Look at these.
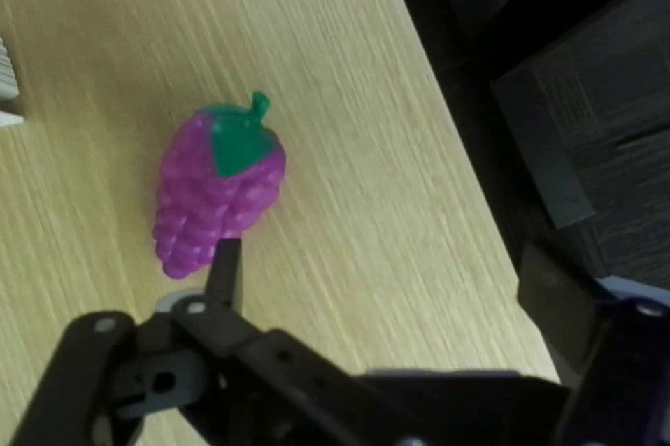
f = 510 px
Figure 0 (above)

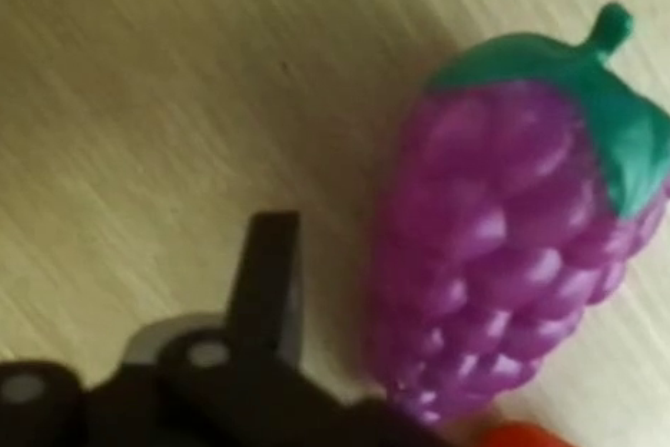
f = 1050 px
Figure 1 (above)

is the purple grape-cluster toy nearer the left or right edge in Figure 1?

right

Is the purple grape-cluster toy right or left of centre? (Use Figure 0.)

left

